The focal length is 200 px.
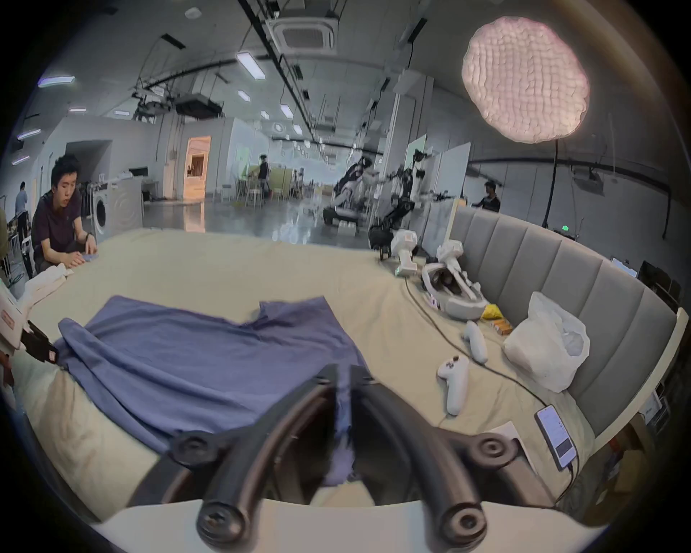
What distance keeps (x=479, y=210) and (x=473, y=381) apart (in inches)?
31.03

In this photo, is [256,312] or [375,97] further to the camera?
[375,97]

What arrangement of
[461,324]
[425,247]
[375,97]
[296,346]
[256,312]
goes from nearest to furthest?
1. [296,346]
2. [256,312]
3. [461,324]
4. [425,247]
5. [375,97]

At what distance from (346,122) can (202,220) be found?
5.890 m

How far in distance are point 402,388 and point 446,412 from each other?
3.60 inches

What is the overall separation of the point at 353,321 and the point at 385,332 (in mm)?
83

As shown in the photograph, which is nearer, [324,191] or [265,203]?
[265,203]

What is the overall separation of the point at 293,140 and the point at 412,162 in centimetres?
552.0

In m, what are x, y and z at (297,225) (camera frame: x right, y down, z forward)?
(-0.888, -0.949, 3.639)

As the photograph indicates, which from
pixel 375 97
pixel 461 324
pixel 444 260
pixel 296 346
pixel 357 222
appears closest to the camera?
pixel 296 346

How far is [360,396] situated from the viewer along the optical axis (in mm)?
77

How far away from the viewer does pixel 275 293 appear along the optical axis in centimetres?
53.0

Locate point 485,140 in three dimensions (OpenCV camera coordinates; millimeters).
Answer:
(5027, -4897, 5146)

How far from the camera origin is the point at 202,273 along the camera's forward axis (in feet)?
1.762

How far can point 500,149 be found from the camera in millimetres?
5081

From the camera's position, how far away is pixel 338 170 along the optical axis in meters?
6.384

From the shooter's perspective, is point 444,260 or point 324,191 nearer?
point 444,260

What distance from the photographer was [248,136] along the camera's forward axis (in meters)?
5.481

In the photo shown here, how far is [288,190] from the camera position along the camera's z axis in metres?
6.079

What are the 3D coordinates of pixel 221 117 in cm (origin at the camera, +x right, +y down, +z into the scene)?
(-401.0, -514.2, 446.3)

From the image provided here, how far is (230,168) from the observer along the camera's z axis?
5.332 meters

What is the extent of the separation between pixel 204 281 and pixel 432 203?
3.418 m

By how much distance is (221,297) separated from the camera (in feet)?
1.503
